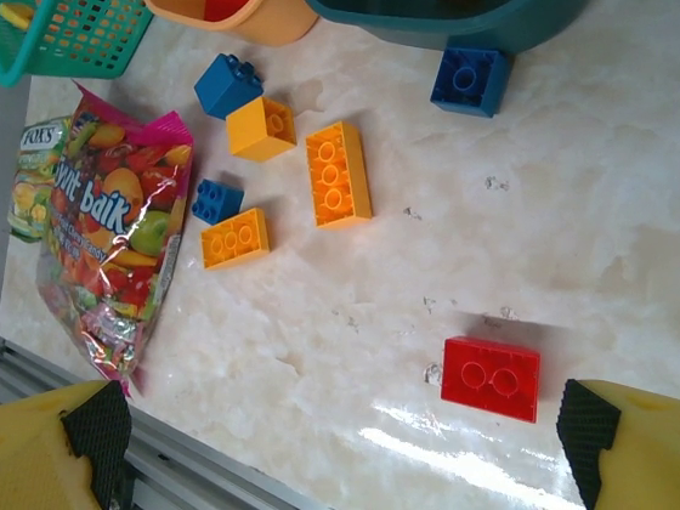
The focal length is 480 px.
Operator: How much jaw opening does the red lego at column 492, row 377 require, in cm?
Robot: Approximately 4.6 cm
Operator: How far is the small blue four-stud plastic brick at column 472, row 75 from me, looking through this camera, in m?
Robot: Approximately 0.260 m
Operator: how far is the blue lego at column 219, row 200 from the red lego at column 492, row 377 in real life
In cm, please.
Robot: Approximately 23.8 cm
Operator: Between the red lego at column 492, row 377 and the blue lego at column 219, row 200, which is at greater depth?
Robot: The blue lego
